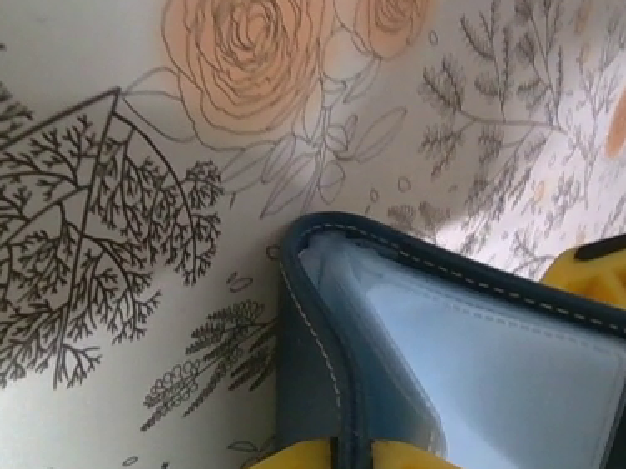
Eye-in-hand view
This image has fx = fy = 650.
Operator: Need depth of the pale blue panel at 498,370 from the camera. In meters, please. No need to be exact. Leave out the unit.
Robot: 0.12
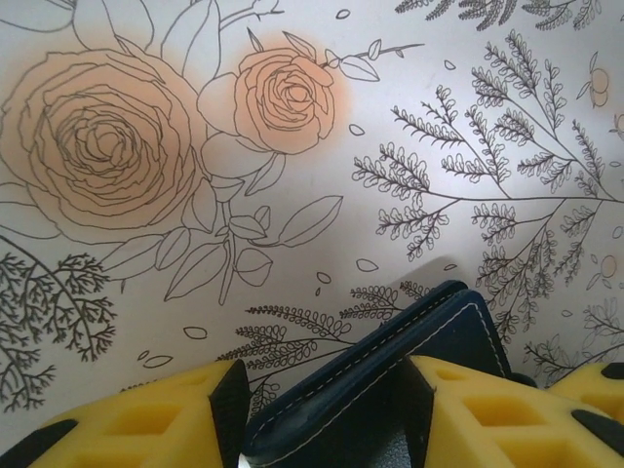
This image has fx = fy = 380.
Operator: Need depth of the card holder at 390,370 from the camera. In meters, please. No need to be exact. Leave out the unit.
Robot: 0.09
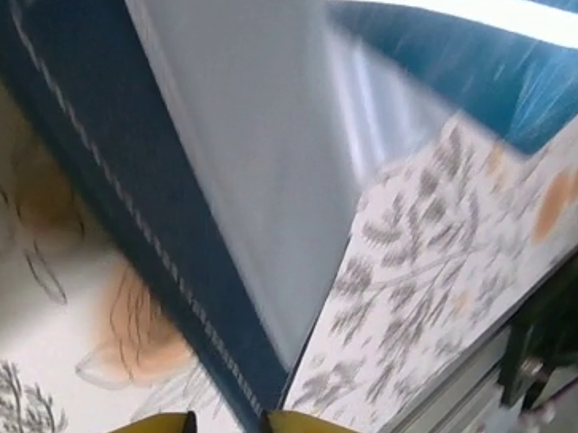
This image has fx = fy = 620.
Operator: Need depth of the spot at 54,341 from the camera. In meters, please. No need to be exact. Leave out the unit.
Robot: 0.11
